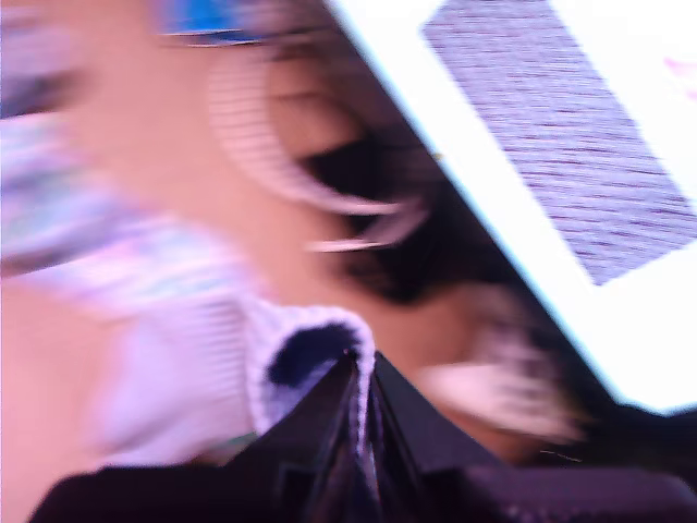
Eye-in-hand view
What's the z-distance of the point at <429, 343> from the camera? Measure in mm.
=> Close to 479 mm.
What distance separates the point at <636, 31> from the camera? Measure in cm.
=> That's 30.1 cm.
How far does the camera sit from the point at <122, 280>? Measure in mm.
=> I'd estimate 336 mm.
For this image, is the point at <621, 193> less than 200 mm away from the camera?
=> no
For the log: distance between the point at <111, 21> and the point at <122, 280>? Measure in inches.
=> About 9.7 in.
